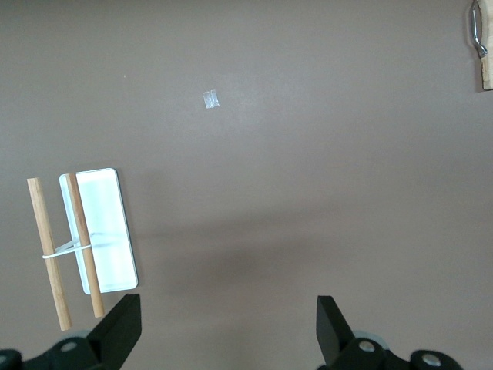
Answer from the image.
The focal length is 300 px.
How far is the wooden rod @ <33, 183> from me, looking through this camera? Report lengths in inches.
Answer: About 17.0 inches
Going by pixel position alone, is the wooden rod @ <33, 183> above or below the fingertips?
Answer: Above
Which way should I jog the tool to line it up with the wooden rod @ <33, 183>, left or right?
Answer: Left
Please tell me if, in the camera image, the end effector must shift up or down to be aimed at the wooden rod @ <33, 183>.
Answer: Up
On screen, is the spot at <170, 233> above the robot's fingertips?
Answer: Yes
